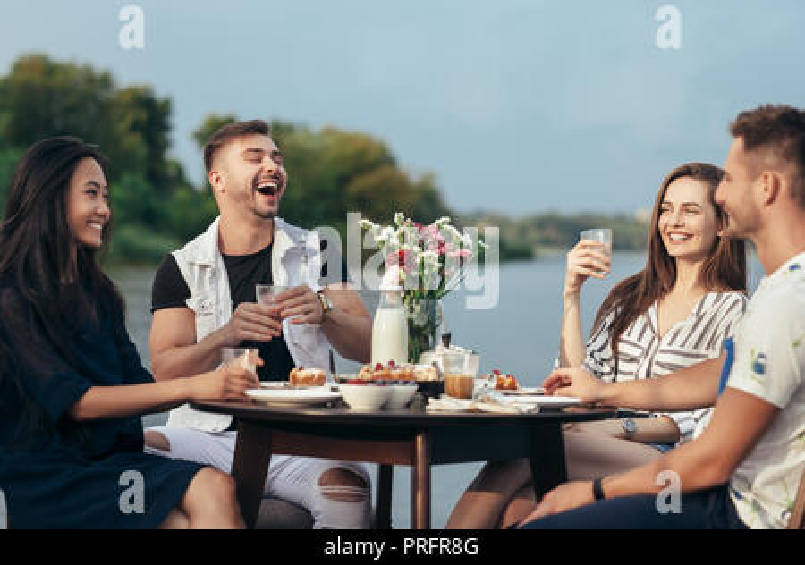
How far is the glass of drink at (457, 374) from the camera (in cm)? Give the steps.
Opposite edges: (459, 350), (459, 398)
Physical size ≈ 13.3 cm
Size in pixels = 398 - 350 = 48 px
Focal length ≈ 1120 px
Depth = focal length · physical size / size in pixels = 1120 · 13.3 / 48 = 310.3 cm
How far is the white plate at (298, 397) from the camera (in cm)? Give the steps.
Opposite edges: (247, 396), (340, 396)
Physical size ≈ 24.7 cm
Size in pixels = 340 - 247 = 93 px
Depth = focal length · physical size / size in pixels = 1120 · 24.7 / 93 = 297.5 cm
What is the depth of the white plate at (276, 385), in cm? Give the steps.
Opposite edges: (259, 385), (290, 385)
Physical size ≈ 9.1 cm
Size in pixels = 290 - 259 = 31 px
Depth = focal length · physical size / size in pixels = 1120 · 9.1 / 31 = 328.8 cm
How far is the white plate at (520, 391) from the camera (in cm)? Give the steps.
Opposite edges: (501, 391), (544, 391)
Physical size ≈ 12.7 cm
Size in pixels = 544 - 501 = 43 px
Depth = focal length · physical size / size in pixels = 1120 · 12.7 / 43 = 330.8 cm
